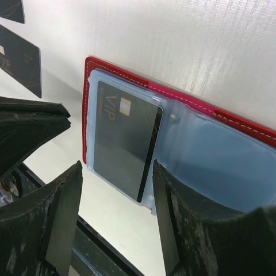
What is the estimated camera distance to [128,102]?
147 mm

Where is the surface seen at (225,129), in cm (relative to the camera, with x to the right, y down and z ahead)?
(4.4, -0.4, 11.7)

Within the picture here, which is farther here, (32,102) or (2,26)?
(2,26)

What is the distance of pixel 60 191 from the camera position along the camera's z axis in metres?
0.097

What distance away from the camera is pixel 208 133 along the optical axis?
0.122 meters

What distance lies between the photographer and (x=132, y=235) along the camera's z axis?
0.226 metres

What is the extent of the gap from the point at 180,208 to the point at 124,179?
0.344 ft

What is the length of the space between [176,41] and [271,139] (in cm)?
6.9

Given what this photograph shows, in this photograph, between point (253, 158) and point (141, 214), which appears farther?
point (141, 214)

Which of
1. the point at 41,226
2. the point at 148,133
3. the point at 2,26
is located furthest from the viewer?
the point at 2,26

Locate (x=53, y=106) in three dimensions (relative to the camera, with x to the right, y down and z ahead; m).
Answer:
(-0.061, -0.023, 0.160)

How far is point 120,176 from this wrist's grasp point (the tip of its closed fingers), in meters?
0.035

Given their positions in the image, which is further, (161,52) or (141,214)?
(141,214)

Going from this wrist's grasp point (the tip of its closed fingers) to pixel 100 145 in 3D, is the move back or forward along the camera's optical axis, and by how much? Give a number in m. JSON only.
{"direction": "forward", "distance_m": 0.033}

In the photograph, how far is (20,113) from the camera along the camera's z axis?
14.4cm

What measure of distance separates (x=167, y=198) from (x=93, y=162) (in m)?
0.109

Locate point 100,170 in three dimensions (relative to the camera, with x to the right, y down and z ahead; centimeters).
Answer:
(-3.2, 2.8, 19.4)

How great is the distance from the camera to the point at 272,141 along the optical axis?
110mm

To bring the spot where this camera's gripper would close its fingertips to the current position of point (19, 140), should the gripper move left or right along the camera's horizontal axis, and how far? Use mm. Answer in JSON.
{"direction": "left", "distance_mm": 69}

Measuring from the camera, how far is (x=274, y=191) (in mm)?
115

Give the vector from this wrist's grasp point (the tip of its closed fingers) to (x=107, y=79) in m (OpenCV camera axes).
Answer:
(-0.007, -0.060, 0.003)

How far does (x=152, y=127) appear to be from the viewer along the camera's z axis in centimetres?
14.3

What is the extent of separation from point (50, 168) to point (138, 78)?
0.641 feet

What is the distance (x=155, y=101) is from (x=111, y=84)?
0.035 m

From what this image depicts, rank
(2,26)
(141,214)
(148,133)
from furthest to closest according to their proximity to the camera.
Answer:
(2,26), (141,214), (148,133)

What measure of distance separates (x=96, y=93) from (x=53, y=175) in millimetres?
170

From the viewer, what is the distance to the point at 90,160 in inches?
7.78
